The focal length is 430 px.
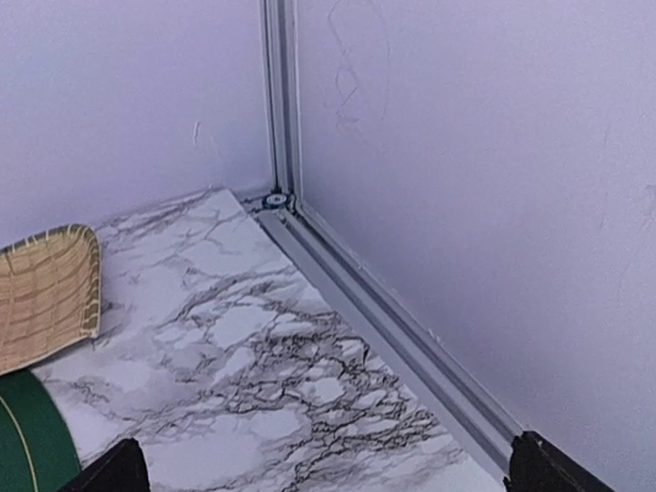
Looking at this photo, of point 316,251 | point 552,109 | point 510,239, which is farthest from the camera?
point 316,251

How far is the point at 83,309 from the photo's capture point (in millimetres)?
309

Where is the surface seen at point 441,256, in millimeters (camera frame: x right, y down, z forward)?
(96, 9, 350)

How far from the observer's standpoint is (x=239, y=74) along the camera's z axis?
0.49m

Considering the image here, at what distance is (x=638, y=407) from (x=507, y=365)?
0.12m

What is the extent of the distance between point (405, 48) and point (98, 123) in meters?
0.35

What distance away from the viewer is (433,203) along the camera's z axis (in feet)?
1.12

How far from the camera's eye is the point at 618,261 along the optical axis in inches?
7.86

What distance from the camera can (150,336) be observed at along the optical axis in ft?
1.08

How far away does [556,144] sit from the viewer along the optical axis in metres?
0.22

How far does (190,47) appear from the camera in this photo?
443 millimetres

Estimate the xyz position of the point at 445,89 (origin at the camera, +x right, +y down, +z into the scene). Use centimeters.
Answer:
(8.5, -11.4, 28.8)

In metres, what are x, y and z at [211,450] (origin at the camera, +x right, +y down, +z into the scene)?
(-0.074, 0.131, 0.245)

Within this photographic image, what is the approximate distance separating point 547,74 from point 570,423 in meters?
0.23

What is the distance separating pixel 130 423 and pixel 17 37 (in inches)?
15.94

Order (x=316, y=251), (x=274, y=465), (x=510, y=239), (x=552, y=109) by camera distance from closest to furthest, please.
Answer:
(x=552, y=109) → (x=274, y=465) → (x=510, y=239) → (x=316, y=251)

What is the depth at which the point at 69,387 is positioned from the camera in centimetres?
28.0

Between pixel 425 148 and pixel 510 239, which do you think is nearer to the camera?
pixel 510 239

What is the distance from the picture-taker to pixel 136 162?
482 mm

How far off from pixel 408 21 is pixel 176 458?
351mm

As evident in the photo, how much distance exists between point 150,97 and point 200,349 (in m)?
0.31

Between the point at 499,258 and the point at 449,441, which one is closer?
the point at 449,441

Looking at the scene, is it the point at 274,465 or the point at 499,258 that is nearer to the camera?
the point at 274,465
